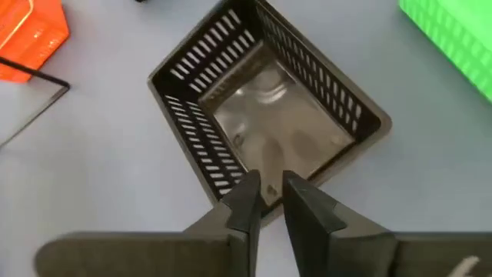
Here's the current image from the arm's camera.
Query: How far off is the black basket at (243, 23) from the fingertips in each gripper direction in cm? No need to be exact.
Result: left: 1 cm, up: 8 cm and forward: 13 cm
